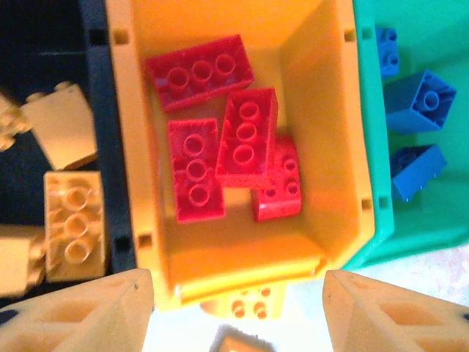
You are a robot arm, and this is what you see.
1. In the picture, would the black bin located at (44, 37) be moved right or left to get to the green bin located at (440, 30)? Format: JSON
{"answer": "right"}
2. Which way does the orange bin located at (134, 147) need to move, left or right, to be horizontally centred in the photo? Format: JSON
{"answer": "right"}
3. Moving the orange bin located at (134, 147) toward the green bin located at (440, 30): up or down, as seen in the picture? Format: JSON
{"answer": "up"}
4. What vertical direction in the picture is the black bin located at (44, 37) from the orange bin located at (134, 147), up or down? Format: JSON
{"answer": "up"}
